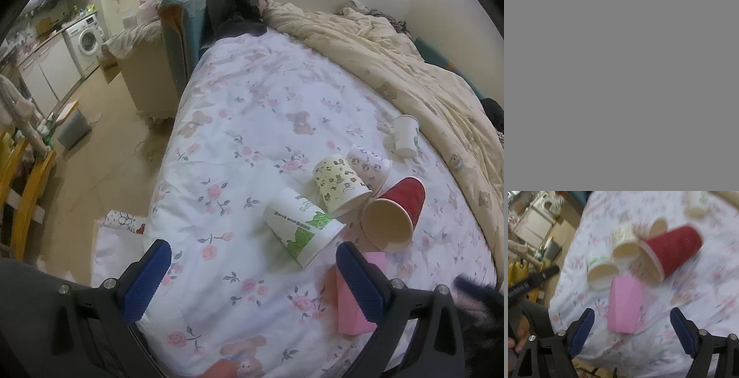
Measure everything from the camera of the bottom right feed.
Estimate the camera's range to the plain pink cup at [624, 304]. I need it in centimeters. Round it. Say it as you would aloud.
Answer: Nineteen centimetres
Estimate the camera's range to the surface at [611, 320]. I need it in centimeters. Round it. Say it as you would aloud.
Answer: Nineteen centimetres
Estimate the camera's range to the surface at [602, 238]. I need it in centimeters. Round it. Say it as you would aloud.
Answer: Thirty-six centimetres
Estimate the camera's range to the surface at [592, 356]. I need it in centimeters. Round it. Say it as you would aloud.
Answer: Twenty-three centimetres
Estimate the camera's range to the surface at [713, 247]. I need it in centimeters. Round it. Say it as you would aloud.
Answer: Twenty centimetres
